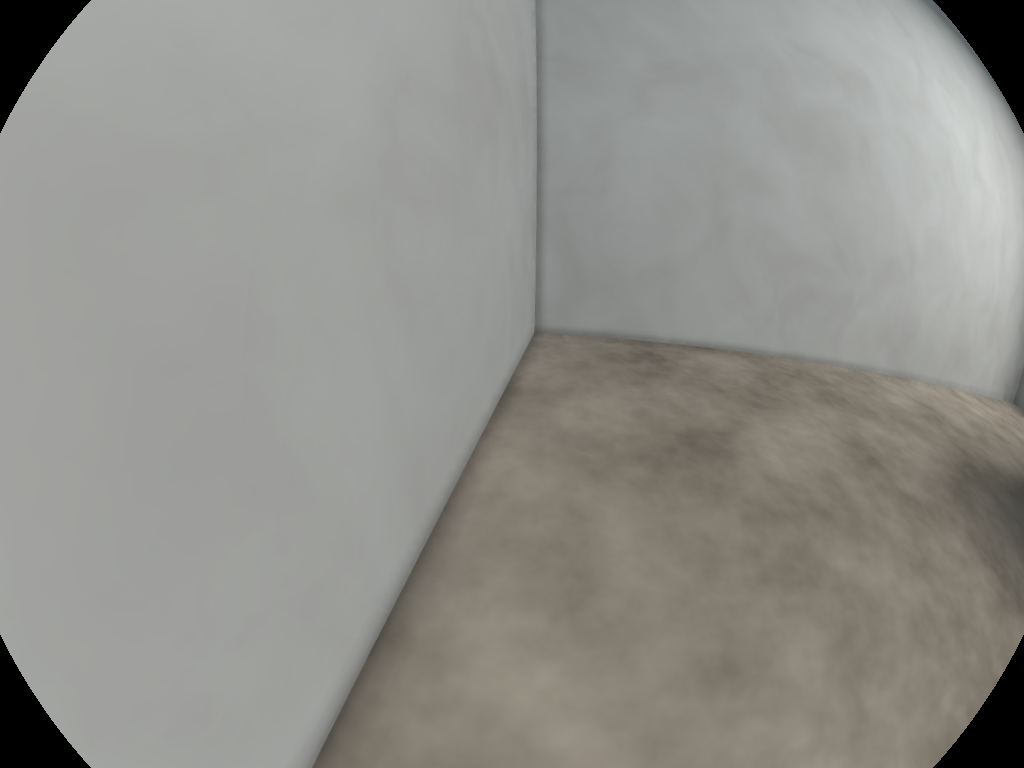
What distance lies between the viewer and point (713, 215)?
963mm

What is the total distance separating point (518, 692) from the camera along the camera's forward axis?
0.221 metres

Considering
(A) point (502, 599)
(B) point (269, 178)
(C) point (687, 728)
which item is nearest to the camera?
(B) point (269, 178)

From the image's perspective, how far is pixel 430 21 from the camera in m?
0.218

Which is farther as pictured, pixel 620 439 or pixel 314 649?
pixel 620 439

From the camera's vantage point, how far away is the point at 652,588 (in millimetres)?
321

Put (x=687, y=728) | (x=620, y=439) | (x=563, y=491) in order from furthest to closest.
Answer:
(x=620, y=439)
(x=563, y=491)
(x=687, y=728)

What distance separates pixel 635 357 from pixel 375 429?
0.917 meters

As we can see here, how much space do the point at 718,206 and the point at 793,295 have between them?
464 millimetres

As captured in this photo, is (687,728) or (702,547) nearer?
(687,728)

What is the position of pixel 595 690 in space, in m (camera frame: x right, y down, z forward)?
(0.076, 0.279, 0.218)

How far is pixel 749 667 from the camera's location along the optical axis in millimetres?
202

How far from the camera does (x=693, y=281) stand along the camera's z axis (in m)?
1.076

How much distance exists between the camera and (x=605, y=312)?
1192mm

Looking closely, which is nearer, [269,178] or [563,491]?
[269,178]

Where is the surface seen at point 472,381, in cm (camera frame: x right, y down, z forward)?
(-6.3, -0.4, 54.8)

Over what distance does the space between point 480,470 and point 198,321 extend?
0.466 metres

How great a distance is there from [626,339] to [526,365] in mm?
472

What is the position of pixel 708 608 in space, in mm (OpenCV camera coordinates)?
(219, 251, 282)

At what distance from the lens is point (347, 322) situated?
225 millimetres

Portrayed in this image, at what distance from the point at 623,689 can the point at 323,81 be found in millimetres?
531

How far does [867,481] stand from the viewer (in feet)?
1.331

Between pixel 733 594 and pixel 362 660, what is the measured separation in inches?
16.05
